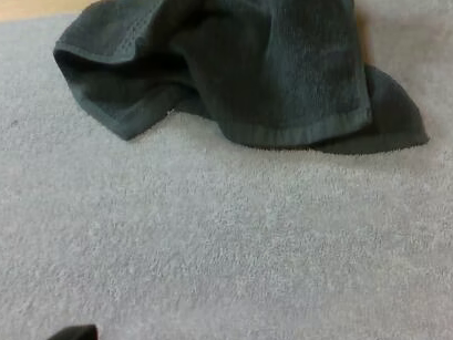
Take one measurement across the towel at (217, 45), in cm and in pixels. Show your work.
Physical span ≈ 23.2 cm
Edge pixels: (55, 45), (359, 45)
Span in the image = 359 - 55 = 304 px
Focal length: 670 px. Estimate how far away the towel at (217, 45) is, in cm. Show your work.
Depth = focal length * physical span / span in the image = 670 * 23.2 / 304 = 51.1 cm
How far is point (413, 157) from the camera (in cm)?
46.0
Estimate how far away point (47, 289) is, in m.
0.425
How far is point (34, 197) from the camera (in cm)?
47.5
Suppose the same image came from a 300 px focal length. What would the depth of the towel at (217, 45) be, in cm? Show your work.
Depth = focal length * physical span / span in the image = 300 * 23.2 / 304 = 22.9 cm
